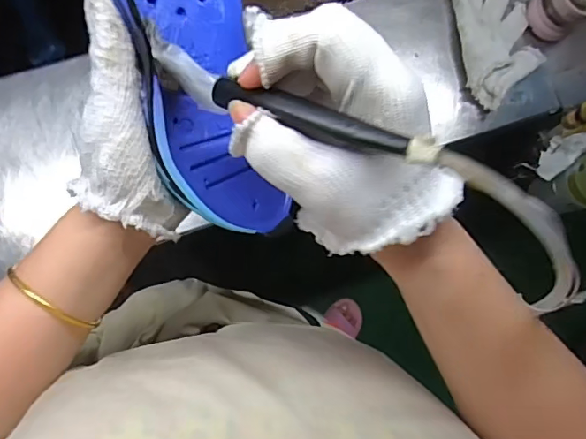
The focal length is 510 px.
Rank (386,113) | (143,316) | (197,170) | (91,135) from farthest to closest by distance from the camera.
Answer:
(143,316) > (197,170) > (91,135) > (386,113)

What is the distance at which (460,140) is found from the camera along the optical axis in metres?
0.651

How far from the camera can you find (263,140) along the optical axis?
0.724 ft

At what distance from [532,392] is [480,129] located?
453 mm

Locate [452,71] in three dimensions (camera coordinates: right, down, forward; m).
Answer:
(0.204, -0.190, 0.662)

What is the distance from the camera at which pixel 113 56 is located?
0.862ft

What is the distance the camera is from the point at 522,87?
68.5 centimetres

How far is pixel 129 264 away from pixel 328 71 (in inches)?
6.81

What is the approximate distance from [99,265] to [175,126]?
0.092 metres

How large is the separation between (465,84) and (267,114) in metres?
0.506

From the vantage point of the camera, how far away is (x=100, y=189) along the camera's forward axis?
27.8 cm

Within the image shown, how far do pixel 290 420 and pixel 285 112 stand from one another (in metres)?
0.142

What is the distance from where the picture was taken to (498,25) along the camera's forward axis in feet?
2.186

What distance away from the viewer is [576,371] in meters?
0.276

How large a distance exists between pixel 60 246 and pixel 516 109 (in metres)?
0.602

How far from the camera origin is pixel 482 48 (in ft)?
2.101

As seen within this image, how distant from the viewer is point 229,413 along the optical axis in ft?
0.774

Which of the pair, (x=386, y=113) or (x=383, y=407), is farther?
(x=383, y=407)

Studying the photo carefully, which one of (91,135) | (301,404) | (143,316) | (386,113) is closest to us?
(386,113)

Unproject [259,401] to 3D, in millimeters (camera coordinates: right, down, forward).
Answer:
(-17, 89, 245)

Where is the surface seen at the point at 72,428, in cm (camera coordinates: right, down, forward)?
(-9.6, 9.2, 21.6)

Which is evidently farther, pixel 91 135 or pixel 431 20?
pixel 431 20
